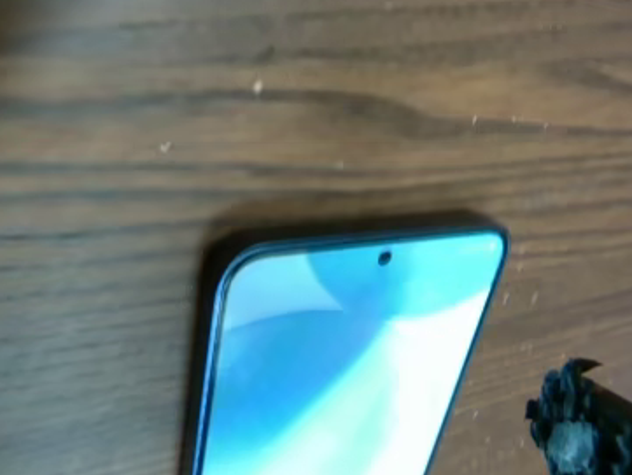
Compared with the jaws, is the phone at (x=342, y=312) on the left or the right?
right
How much more must the gripper move forward for its fingers to be level with the phone? Give it in m. Number only.
0.028
